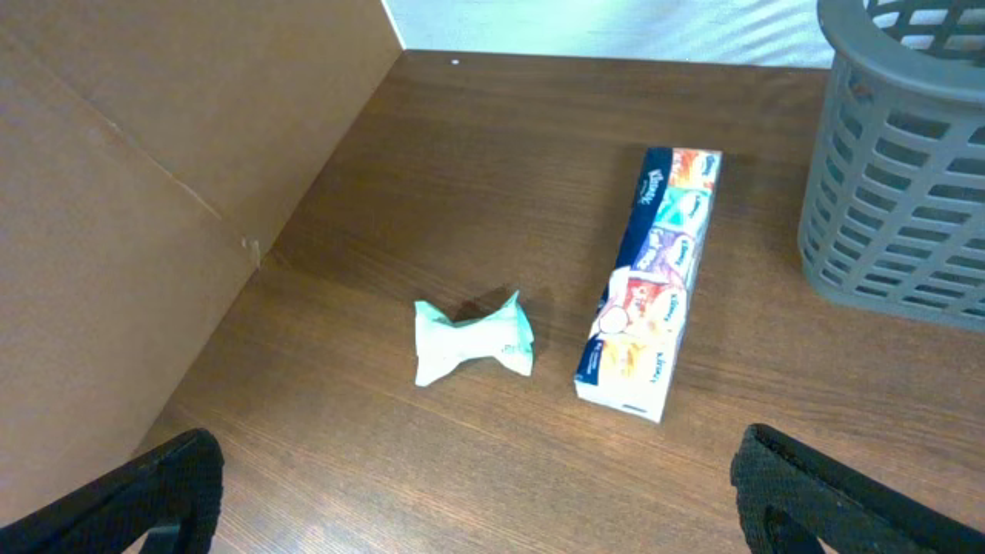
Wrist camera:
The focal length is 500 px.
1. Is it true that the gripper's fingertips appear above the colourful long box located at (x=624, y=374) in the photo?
no
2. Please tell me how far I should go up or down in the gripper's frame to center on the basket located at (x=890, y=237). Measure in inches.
down 1.8 in
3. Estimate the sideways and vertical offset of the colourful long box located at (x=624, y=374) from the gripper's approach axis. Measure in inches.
right 4.2 in, then down 6.9 in
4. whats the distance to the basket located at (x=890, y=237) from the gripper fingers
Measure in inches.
around 13.8 in
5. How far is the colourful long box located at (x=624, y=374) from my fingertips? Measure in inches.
around 13.0 in
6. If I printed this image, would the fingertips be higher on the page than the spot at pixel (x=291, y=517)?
yes
